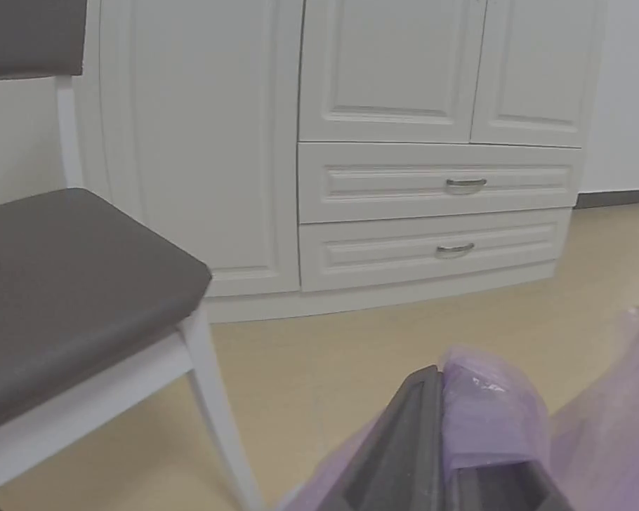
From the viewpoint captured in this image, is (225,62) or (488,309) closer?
(225,62)

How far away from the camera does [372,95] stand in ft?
2.324

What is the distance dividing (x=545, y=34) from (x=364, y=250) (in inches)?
27.80

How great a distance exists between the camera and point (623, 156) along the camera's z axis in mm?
1438

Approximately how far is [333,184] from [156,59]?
44.0cm

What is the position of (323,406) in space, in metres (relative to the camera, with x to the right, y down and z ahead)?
(-0.003, 0.294, 0.715)

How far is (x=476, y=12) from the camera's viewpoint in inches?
24.69

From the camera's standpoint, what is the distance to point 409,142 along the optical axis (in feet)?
2.488

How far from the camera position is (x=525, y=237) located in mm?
925

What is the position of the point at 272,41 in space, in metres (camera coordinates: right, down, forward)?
(-0.112, -0.399, 0.642)

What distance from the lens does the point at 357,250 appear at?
0.882m

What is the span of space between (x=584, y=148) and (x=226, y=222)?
37.86 inches

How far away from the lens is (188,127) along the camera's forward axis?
709 mm

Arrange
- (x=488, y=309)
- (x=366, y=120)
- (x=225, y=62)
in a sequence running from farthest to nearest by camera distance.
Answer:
(x=488, y=309), (x=366, y=120), (x=225, y=62)

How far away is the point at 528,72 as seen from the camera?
698mm

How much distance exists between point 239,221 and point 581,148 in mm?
923

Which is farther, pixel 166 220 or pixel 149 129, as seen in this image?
pixel 166 220

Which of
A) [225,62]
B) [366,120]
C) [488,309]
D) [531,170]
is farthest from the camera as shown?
[488,309]

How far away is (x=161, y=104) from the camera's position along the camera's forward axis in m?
0.683

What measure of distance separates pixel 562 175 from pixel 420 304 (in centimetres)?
54.6

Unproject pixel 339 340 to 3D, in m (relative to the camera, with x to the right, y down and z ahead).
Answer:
(0.042, 0.202, 0.880)

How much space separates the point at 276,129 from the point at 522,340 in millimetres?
753

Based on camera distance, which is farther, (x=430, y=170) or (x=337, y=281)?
(x=337, y=281)
